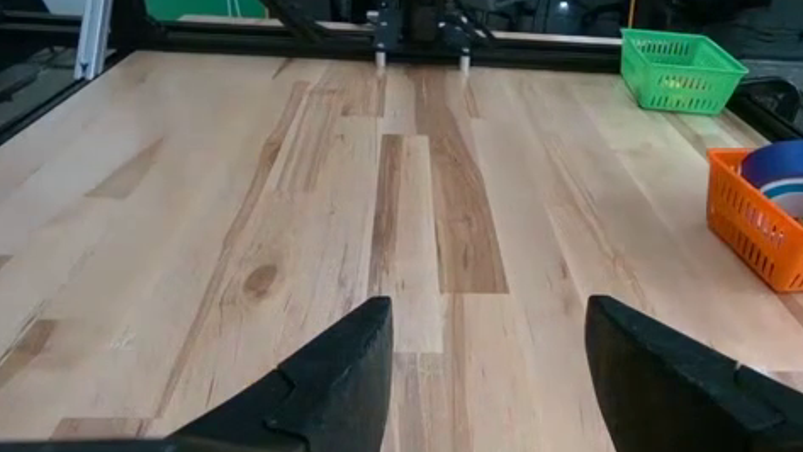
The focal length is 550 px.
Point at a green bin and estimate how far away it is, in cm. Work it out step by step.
Pixel: (681, 72)
Edge pixels: (622, 67), (740, 78)
Apparent span = √((740 − 622)² + (78 − 67)²) = 119 px
Real span ≈ 13.6 cm
Depth = focal length × real span ÷ apparent span = 550 × 13.6 ÷ 119 = 62.9 cm
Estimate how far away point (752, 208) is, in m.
0.362
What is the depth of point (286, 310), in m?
0.317
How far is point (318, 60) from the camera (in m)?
0.693
